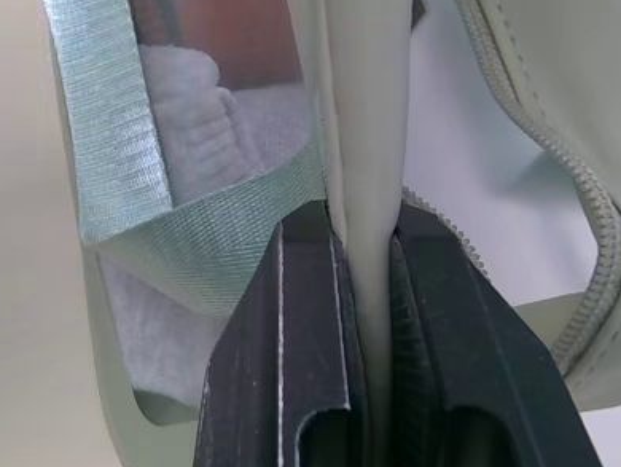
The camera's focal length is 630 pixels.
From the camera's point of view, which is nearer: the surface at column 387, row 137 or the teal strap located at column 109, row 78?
the surface at column 387, row 137
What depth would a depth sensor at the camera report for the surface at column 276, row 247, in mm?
72 millimetres
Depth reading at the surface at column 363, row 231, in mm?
75 millimetres
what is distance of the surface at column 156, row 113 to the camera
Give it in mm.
143 millimetres
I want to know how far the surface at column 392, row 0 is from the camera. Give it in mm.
78 millimetres
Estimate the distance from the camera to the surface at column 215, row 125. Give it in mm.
147 millimetres
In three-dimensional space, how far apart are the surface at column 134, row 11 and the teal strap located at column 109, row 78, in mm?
22 millimetres
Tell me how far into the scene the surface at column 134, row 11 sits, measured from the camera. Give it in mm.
151 millimetres
